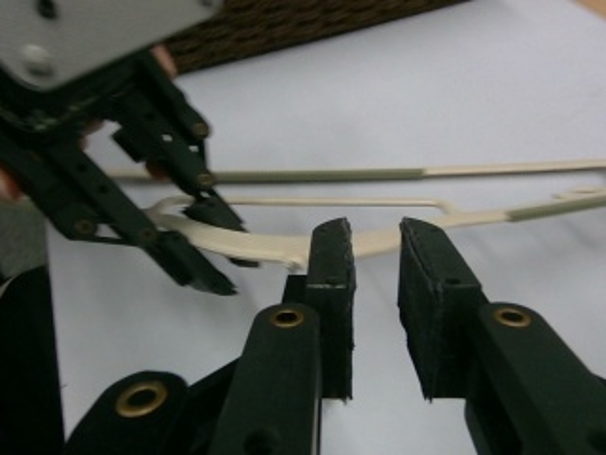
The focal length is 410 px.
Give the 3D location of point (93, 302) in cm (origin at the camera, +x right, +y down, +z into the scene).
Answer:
(-11.3, 4.1, 23.4)

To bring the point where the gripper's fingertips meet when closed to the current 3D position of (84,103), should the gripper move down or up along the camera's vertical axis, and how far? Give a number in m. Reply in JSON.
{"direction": "up", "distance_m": 0.052}

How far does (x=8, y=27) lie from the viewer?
4.63 inches

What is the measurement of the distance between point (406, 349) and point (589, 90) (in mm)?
266

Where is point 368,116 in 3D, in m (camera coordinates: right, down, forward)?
(0.050, -0.083, 0.306)

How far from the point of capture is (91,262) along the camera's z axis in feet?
0.820

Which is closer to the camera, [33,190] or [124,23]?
[124,23]

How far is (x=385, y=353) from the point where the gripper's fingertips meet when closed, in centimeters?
10.9

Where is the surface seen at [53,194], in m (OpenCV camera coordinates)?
(-0.089, -0.012, 0.155)

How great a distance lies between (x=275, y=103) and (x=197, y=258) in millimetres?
180

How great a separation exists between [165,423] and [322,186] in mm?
224

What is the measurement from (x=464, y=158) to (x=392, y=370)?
15.5 cm

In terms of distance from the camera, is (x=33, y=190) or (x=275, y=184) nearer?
(x=33, y=190)

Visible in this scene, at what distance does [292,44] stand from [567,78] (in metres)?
0.233

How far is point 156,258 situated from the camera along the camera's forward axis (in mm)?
182

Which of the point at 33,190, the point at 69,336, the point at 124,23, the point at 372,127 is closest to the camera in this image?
the point at 124,23

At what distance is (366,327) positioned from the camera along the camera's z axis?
0.210m

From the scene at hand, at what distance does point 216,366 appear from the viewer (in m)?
0.207

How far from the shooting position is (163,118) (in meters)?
0.186

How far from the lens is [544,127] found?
0.932 ft

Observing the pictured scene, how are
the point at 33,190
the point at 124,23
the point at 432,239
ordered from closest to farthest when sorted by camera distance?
the point at 432,239 < the point at 124,23 < the point at 33,190

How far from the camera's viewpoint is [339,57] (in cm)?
35.3

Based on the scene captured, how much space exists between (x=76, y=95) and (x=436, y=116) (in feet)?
0.774

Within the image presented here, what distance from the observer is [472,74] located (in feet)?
1.071

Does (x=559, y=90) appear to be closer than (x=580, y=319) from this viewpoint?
No

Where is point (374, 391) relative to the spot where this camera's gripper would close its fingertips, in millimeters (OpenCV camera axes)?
(15, 71, 81)

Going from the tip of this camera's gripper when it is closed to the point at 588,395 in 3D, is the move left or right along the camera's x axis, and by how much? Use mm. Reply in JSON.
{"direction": "right", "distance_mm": 18}
